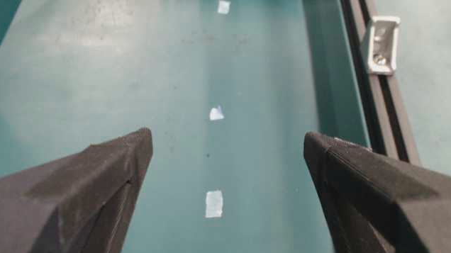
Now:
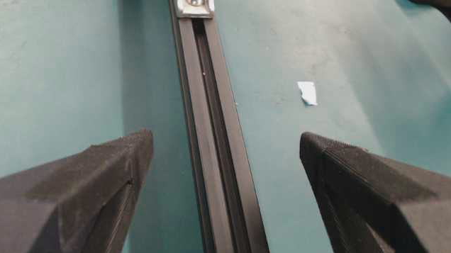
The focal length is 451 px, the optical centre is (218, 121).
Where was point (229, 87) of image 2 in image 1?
[409, 129]
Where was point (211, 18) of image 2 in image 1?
[392, 74]
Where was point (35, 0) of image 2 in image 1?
[250, 50]
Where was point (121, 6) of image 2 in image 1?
[311, 57]
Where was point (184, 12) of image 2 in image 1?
[372, 70]
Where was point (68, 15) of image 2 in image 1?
[274, 63]
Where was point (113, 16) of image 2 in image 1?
[306, 65]
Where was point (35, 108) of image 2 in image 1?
[260, 131]
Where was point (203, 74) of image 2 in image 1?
[388, 115]
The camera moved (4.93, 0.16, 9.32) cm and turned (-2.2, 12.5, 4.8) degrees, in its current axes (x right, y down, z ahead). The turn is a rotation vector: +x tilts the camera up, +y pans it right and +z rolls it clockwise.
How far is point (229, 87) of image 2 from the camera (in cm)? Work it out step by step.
Same point in image 1: (409, 129)
Lens distortion: small
Corrected for the turn = (409, 129) rotated by (2.2, -12.5, -4.8) degrees = (301, 101)
Parallax in x = 301 - 229 = 72 px
Pixels from centre = 301 - 218 = 83 px
Depth = (focal length × move right - pixels from centre × move ahead) / parallax = (451 × 4.93 - 83 × 9.32) / 72 = (2223.43 - 773.56) / 72 = 1449.87 / 72 = 20.1 cm
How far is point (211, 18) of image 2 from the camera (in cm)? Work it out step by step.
Same point in image 1: (392, 74)
Lens distortion: small
Corrected for the turn = (392, 74) rotated by (2.2, -12.5, -4.8) degrees = (282, 50)
Parallax in x = 282 - 211 = 71 px
Pixels from centre = 282 - 218 = 64 px
Depth = (focal length × move right - pixels from centre × move ahead) / parallax = (451 × 4.93 - 64 × 9.32) / 71 = (2223.43 - 596.48) / 71 = 1626.95 / 71 = 22.9 cm
